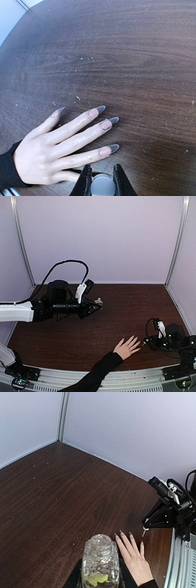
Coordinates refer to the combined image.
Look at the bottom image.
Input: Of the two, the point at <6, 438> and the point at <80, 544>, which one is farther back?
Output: the point at <6, 438>
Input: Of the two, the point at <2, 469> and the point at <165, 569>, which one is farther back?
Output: the point at <2, 469>
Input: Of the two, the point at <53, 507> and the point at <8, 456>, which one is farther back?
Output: the point at <8, 456>
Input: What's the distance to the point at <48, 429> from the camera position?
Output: 26.1 inches
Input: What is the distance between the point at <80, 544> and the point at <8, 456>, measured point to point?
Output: 19.2 inches
